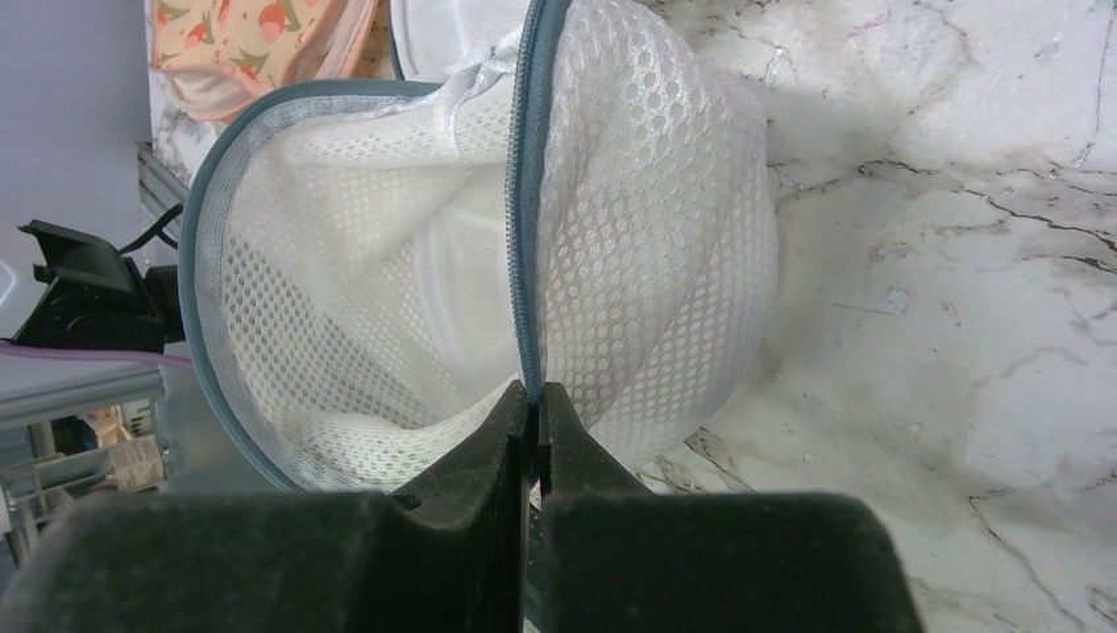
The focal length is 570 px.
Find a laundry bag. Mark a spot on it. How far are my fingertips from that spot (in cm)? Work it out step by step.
Where the fingertips would meet: pixel (536, 391), depth: about 14.9 cm
Laundry bag: pixel (490, 230), depth: about 21.2 cm
Ahead = object depth - fingertip depth = 21.2 - 14.9 = 6.3 cm
Right of the fingertips: about -2.0 cm
Down from the fingertips: about -5.2 cm
Total distance = sqrt(ahead^2 + right^2 + down^2) = sqrt(6.3^2 + (-2.0)^2 + (-5.2)^2) = 8.4 cm
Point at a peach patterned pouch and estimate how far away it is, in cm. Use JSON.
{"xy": [235, 46], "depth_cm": 35.1}
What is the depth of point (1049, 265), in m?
0.14
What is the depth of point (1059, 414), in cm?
14.4
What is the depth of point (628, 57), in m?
0.13
